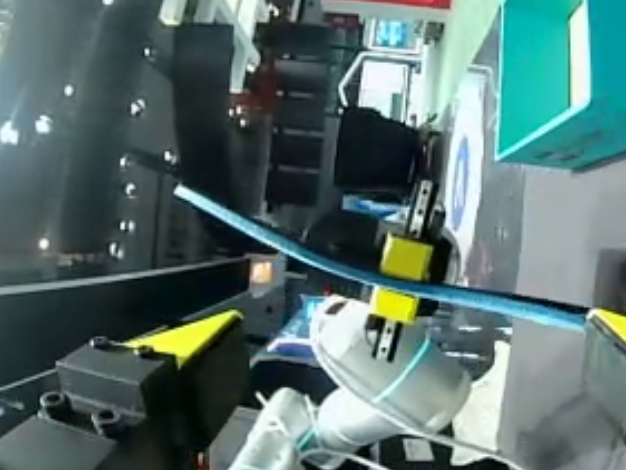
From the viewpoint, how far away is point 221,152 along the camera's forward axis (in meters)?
7.771

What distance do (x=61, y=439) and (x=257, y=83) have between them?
8.067 meters

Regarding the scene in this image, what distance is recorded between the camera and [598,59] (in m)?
0.361

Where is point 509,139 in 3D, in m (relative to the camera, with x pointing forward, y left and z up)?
(0.723, -0.323, 0.156)

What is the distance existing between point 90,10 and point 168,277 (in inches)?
179.75

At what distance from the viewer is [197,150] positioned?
779.9 cm

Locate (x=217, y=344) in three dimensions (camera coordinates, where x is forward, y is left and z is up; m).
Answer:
(0.103, 0.022, -0.025)

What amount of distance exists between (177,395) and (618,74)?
45.1 centimetres

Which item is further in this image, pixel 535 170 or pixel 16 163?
pixel 16 163

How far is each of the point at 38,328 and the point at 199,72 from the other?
4.751 metres

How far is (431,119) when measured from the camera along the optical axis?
23.970ft

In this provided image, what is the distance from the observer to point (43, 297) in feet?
19.578

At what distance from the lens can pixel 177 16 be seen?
7.037 meters

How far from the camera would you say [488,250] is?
4.247m

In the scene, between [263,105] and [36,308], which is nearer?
[36,308]

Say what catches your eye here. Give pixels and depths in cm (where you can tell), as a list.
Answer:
- insole (341,270)
- teal box (598,32): 36.0 cm

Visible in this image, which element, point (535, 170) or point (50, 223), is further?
point (50, 223)

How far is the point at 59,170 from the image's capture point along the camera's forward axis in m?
5.981
